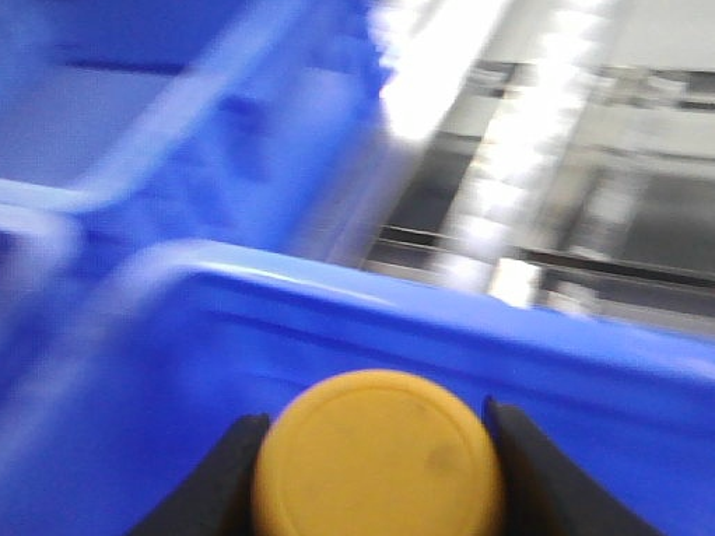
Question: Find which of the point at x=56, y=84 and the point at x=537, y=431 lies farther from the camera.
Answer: I'd go with the point at x=56, y=84.

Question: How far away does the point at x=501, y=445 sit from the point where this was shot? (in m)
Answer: Its depth is about 0.100 m.

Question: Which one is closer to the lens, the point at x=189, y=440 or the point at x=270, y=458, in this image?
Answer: Pretty sure it's the point at x=270, y=458.

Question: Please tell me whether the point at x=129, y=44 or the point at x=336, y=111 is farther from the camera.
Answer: Farther: the point at x=129, y=44

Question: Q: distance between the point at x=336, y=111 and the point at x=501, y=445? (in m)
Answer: They're about 0.435 m apart.

